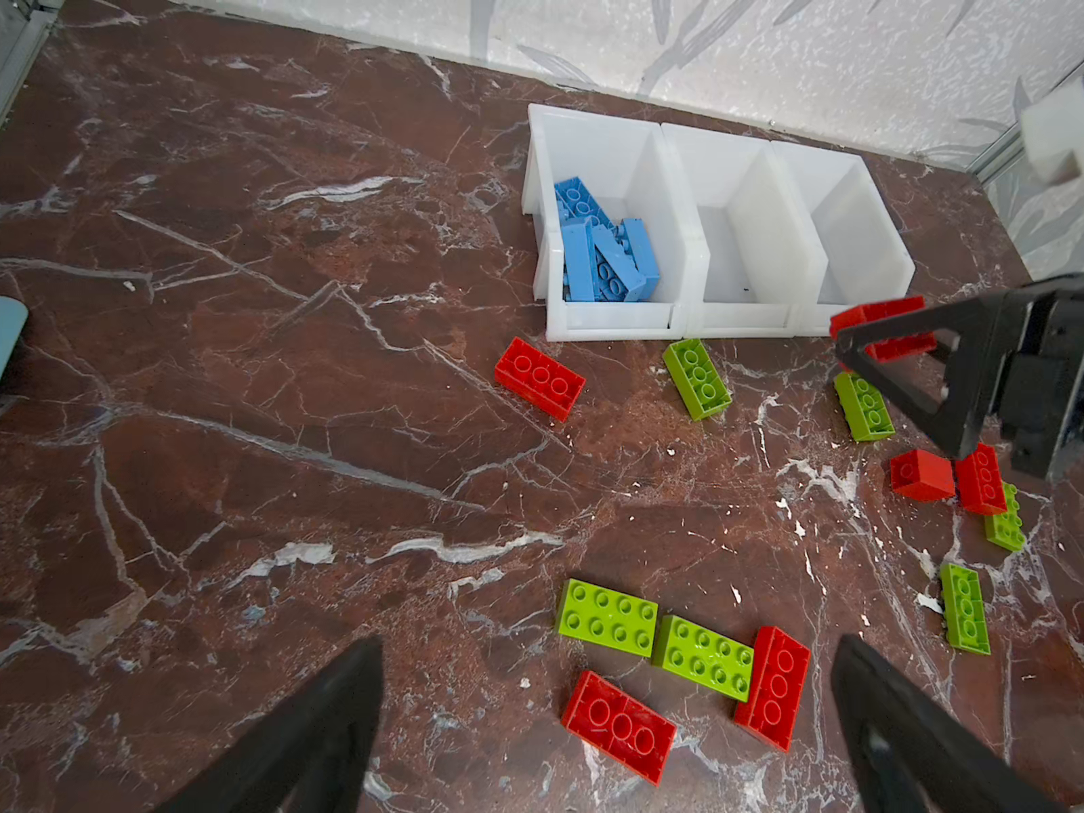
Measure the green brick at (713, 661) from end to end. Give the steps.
Physical span: about 7.0 cm
Edge pixels: (658, 637), (751, 677)
Span in pixels = sqrt((751 - 658)^2 + (677 - 637)^2) = 101 px
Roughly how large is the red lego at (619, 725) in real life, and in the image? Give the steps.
Physical span: about 6.8 cm
Edge pixels: (572, 696), (667, 756)
Span in pixels = sqrt((667 - 572)^2 + (756 - 696)^2) = 112 px
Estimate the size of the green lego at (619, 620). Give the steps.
Physical span: about 6.5 cm
Edge pixels: (560, 604), (653, 630)
Span in pixels = sqrt((653 - 560)^2 + (630 - 604)^2) = 97 px
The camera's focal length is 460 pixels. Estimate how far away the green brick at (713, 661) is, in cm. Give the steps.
Distance from the camera = focal length * physical span / span in pixels = 460 * 7.0 / 101 = 31.9 cm
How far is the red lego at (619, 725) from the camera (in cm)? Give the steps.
Distance from the camera = focal length * physical span / span in pixels = 460 * 6.8 / 112 = 27.9 cm
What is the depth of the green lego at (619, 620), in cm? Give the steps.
Distance from the camera = focal length * physical span / span in pixels = 460 * 6.5 / 97 = 30.8 cm
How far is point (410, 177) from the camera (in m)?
0.412
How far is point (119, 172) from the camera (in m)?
0.339
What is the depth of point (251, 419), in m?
0.302
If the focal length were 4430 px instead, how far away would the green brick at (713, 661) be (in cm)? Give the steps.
Distance from the camera = focal length * physical span / span in pixels = 4430 * 7.0 / 101 = 307.0 cm
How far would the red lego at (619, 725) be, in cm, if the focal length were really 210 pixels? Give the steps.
Distance from the camera = focal length * physical span / span in pixels = 210 * 6.8 / 112 = 12.8 cm
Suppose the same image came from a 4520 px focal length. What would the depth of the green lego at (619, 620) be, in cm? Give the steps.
Distance from the camera = focal length * physical span / span in pixels = 4520 * 6.5 / 97 = 302.9 cm
